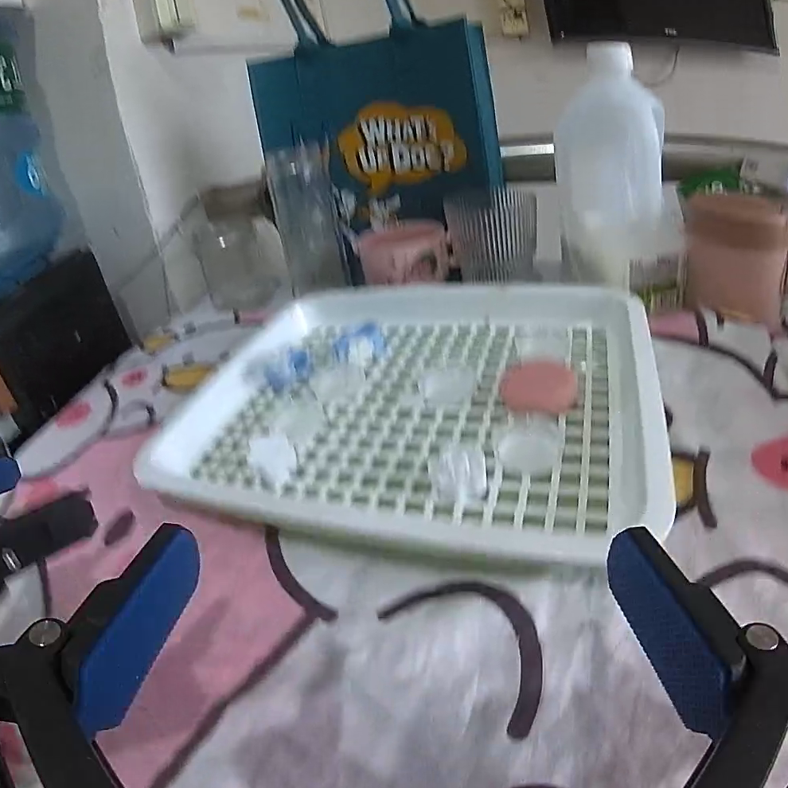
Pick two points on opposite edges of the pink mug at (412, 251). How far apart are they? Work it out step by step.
Real span ≈ 8.9 cm
Edges: (359, 256), (450, 248)
Apparent span = √((450 - 359)² + (256 - 248)²) = 91 px
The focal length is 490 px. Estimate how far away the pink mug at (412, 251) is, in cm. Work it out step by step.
Distance = focal length · real span / apparent span = 490 · 8.9 / 91 = 47.9 cm
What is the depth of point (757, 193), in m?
0.366
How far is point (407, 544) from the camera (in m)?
0.209
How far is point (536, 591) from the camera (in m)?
0.204
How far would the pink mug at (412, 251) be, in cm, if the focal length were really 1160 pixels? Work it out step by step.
Distance = focal length · real span / apparent span = 1160 · 8.9 / 91 = 113.5 cm
